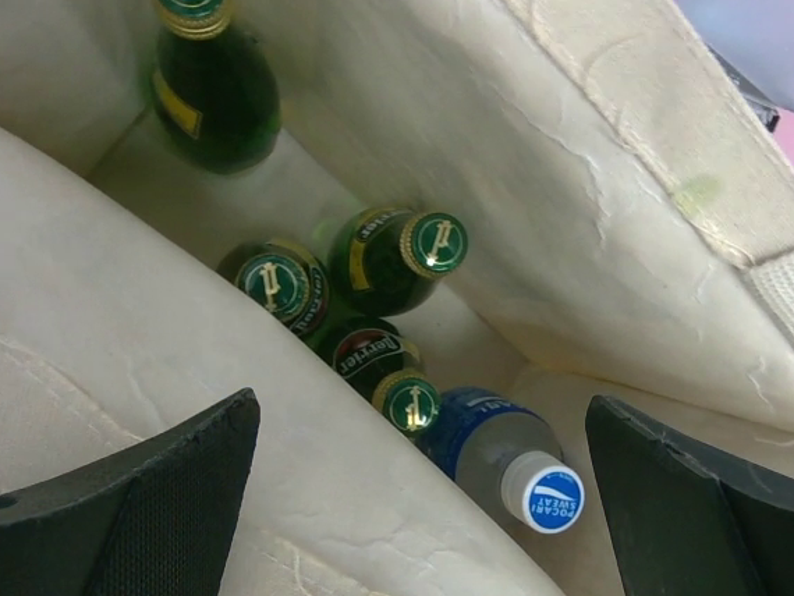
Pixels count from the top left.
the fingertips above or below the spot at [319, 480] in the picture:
Above.
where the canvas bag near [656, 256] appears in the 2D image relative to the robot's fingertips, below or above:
Above.
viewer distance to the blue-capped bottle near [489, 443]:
26 centimeters.
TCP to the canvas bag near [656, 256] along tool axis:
5 centimeters.
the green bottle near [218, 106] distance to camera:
26 centimeters.
